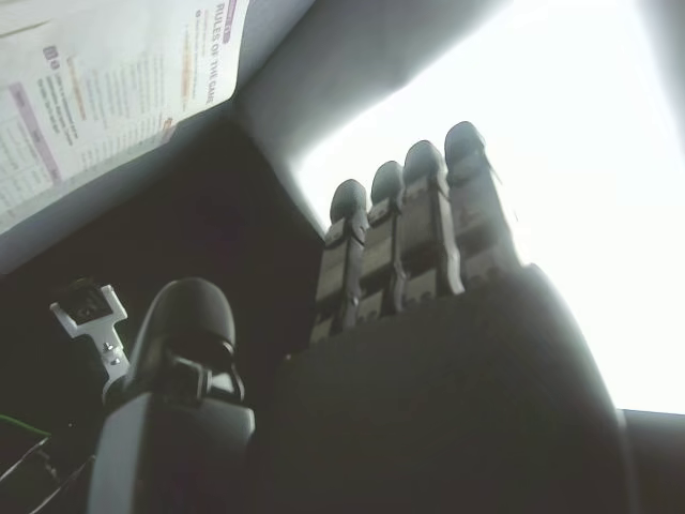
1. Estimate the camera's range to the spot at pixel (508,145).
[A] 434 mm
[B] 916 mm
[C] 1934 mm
A
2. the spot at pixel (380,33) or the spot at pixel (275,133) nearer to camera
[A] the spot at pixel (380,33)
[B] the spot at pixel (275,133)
A
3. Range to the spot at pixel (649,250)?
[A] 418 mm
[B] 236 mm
A
